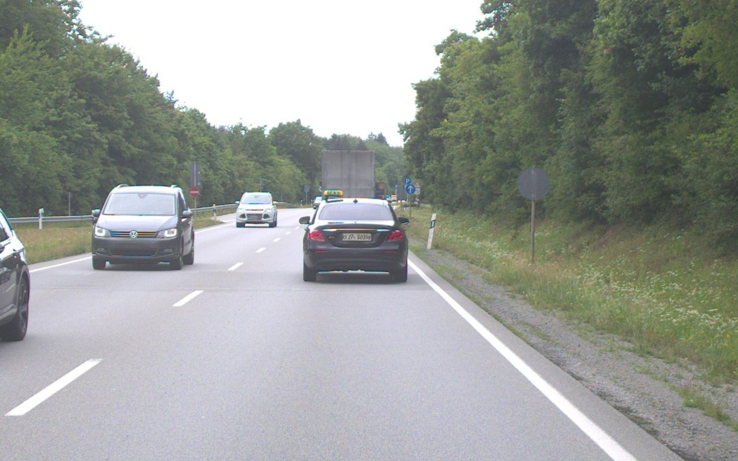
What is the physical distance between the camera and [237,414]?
1244cm

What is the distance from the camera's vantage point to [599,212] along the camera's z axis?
49915 millimetres

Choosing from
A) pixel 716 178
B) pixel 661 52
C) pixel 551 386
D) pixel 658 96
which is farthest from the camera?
pixel 658 96

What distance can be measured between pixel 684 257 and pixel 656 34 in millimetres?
4258

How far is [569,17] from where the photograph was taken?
153ft

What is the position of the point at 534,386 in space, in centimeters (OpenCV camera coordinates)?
(130, 123, 1442)

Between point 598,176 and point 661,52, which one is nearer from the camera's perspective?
point 661,52

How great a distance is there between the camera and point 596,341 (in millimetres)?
19835

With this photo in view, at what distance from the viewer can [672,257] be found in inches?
1369

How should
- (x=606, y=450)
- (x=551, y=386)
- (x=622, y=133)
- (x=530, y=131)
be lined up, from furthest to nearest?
(x=530, y=131), (x=622, y=133), (x=551, y=386), (x=606, y=450)

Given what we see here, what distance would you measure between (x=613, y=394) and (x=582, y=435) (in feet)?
9.05

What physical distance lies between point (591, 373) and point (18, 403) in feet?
17.3

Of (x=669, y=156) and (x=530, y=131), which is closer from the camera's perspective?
(x=669, y=156)

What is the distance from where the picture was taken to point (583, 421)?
12260 millimetres

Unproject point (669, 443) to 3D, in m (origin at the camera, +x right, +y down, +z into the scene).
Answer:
(1.85, 1.30, 11.26)

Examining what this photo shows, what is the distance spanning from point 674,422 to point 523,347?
5.48m

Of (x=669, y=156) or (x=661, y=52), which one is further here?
(x=669, y=156)

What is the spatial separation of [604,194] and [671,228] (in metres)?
11.0

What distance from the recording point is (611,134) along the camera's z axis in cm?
4805

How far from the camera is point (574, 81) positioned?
4844 centimetres

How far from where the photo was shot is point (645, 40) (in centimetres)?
3493

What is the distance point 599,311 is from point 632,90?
15.1m

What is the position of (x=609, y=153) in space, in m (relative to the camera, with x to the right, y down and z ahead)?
(6.46, -2.06, 48.93)
